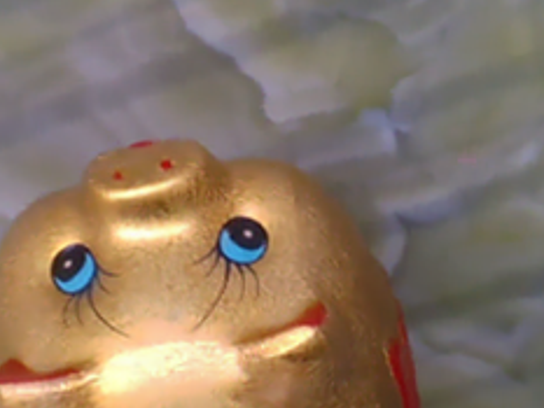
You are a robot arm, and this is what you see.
When you look at this picture and think about how far things are from the camera, which would you say is nearer, point (x=54, y=103) or point (x=178, y=360)?

point (x=178, y=360)

In terms of distance to the camera, which is greater: point (x=325, y=66) or point (x=43, y=276)?

point (x=325, y=66)

Compute the depth of point (x=24, y=26) in camera coordinates. In mm, please. A rough figure will do. Leave out the unit.

322

What's the camera's distance to point (x=486, y=245) in mm? A rough figure will do. Leave out the unit.

370

Q: distance between point (x=24, y=26) and point (x=45, y=36) in mm? A rough figure will do. Leave out the unit.

7

the depth at point (x=45, y=36) in mm? A rough figure will do. Leave out the unit.

324

what's the real distance point (x=54, y=103) to point (x=325, y=66)
In mm, please. A rough figure will do. Leave out the unit.

87

